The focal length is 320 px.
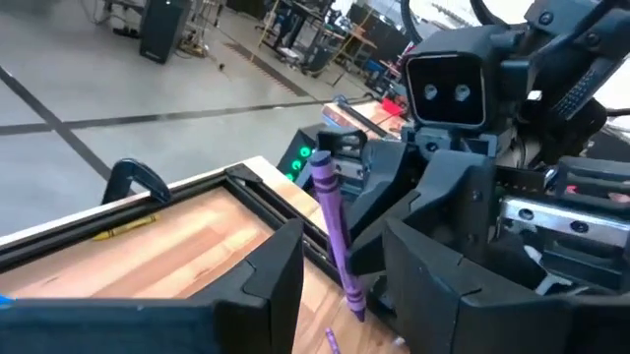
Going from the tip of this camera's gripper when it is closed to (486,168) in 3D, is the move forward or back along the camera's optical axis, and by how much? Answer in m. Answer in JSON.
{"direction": "forward", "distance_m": 0.036}

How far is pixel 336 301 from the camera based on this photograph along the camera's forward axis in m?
0.530

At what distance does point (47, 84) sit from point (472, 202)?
104.56 inches

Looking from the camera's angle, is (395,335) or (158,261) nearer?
(158,261)

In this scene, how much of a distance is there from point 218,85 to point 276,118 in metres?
0.725

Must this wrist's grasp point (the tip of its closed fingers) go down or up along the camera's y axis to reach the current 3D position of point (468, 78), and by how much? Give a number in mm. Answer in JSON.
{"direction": "up", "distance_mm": 70}

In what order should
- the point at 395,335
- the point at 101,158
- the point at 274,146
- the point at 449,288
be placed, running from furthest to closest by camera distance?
1. the point at 274,146
2. the point at 101,158
3. the point at 395,335
4. the point at 449,288

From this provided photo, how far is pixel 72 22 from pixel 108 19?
512 mm

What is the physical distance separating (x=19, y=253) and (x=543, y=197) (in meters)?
0.454

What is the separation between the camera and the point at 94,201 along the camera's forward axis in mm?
1498

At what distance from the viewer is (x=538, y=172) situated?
0.151 metres

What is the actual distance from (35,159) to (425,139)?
1.937 m

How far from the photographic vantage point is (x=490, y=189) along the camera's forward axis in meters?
0.146

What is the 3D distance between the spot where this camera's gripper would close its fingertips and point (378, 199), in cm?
5.6

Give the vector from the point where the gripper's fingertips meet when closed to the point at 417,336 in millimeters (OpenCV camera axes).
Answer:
(15, 21, -30)

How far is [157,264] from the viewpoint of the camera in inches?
16.34

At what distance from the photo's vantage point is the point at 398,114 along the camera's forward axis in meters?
2.293

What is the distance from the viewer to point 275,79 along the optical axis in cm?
486.2

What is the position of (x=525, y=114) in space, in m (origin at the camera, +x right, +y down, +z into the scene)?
(0.135, -0.042, 0.205)

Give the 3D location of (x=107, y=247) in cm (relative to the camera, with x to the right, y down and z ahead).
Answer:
(-26.2, 8.5, 39.6)

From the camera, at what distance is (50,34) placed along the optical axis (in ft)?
8.185

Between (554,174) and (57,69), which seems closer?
(554,174)

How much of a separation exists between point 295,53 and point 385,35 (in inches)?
64.39

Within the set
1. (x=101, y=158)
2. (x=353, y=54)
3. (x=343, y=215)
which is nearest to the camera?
(x=343, y=215)

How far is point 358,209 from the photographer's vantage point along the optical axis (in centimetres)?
15.6

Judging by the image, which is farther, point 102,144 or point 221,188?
point 102,144

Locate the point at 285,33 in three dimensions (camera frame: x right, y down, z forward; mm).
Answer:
(-556, -2610, 5688)
